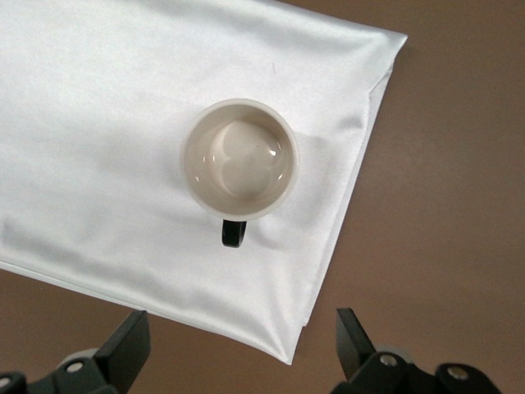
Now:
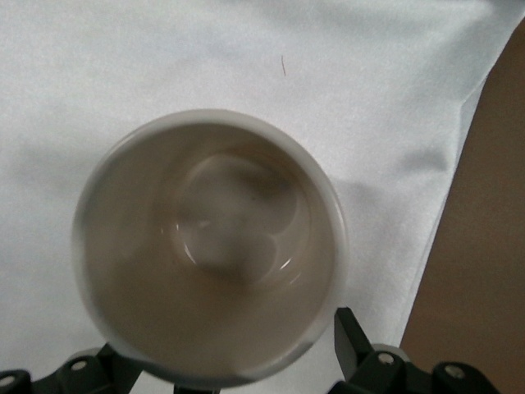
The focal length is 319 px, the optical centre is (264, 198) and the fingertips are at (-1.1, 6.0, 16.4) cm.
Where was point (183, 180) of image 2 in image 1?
[217, 136]
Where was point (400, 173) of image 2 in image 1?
[339, 130]
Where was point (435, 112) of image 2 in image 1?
[356, 95]
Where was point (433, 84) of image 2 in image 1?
[356, 80]
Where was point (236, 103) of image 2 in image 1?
[246, 90]
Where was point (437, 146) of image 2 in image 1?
[357, 114]
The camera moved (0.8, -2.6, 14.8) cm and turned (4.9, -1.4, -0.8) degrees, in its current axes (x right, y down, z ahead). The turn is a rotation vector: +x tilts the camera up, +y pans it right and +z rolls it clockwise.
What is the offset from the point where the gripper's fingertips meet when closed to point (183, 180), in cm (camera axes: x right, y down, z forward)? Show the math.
Same point in image 1: (217, 136)
Lens distortion: small
Without the rotation = (217, 136) rotated by (-4.9, 1.4, 0.8) degrees = (226, 163)
Parallax in x = 226 - 183 = 43 px
Pixels from centre = 226 - 264 = -38 px
Depth = (focal length · move right - pixels from centre · move ahead) / parallax = (319 · 0.8 - (-38) · 14.8) / 43 = (255.2 - (-562.4)) / 43 = 817.6 / 43 = 19.0 cm
Right of the camera = (x - centre x) · depth / focal length = (183 - 264) · 19.0 / 319 = -4.8 cm
Down from the camera = (y - centre y) · depth / focal length = (180 - 198) · 19.0 / 319 = -1.1 cm
From the fingertips = (right, down, depth) - fingertips = (-4.8, -1.1, 19.0) - (-1.1, 6.0, 16.4) = (-3.7, -7.1, 2.6) cm
Would closing now pinch that exact spot? no
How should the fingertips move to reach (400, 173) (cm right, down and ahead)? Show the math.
Same point in image 1: (339, 130)
Lens distortion: small
Without the rotation = (339, 130) rotated by (-4.9, 1.4, 0.8) degrees = (347, 159)
Parallax in x = 347 - 400 = -53 px
Pixels from centre = 347 - 264 = 83 px
Depth = (focal length · move right - pixels from centre · move ahead) / parallax = (319 · 0.8 - 83 · 14.8) / (-53) = (255.2 - 1228.4) / (-53) = -973.2 / (-53) = 18.4 cm
Right of the camera = (x - centre x) · depth / focal length = (400 - 264) · 18.4 / 319 = 7.8 cm
Down from the camera = (y - centre y) · depth / focal length = (173 - 198) · 18.4 / 319 = -1.4 cm
From the fingertips = (right, down, depth) - fingertips = (7.8, -1.4, 18.4) - (-1.1, 6.0, 16.4) = (8.9, -7.4, 2.0) cm
Would closing now pinch that exact spot? no
